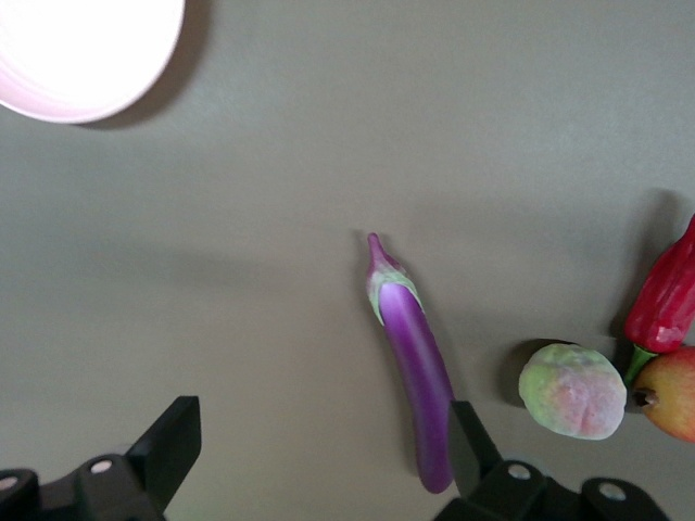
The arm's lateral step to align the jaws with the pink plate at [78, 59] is 7.7 inches to the left.
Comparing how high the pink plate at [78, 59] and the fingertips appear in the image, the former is higher.
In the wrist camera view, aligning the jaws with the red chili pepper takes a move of 10.2 inches to the right and 0.3 inches up.
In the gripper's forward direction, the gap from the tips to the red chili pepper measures 6.7 inches.
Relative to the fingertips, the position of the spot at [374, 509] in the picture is lower.
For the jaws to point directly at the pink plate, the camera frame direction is up.
